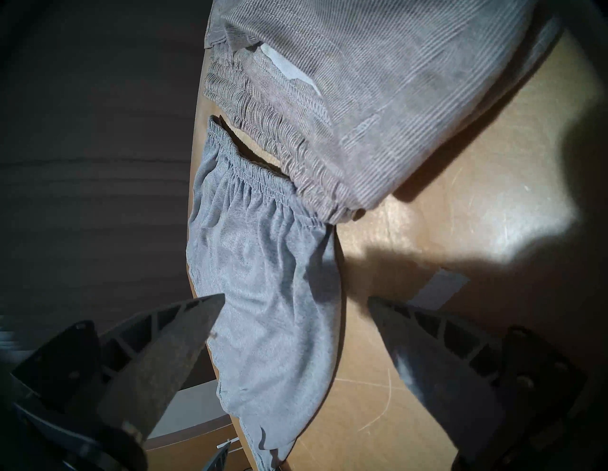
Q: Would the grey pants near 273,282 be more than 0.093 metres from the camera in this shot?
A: yep
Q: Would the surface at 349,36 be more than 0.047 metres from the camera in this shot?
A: yep
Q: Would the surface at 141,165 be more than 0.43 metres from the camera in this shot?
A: yep
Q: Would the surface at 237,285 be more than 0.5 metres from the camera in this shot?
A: nope
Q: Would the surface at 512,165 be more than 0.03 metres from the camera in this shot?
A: yep
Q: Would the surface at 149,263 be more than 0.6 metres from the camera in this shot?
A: yep
